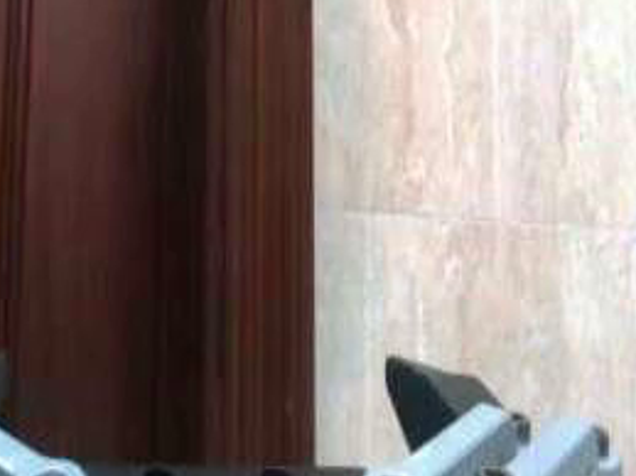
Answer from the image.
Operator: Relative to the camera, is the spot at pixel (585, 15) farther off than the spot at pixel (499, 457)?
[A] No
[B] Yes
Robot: B
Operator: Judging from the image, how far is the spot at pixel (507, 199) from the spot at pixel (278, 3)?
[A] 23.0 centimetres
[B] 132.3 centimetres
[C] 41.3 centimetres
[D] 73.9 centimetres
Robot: A
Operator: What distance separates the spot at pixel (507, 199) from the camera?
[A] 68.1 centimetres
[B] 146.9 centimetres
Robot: A
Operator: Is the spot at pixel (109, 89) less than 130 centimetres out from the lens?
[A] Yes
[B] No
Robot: A
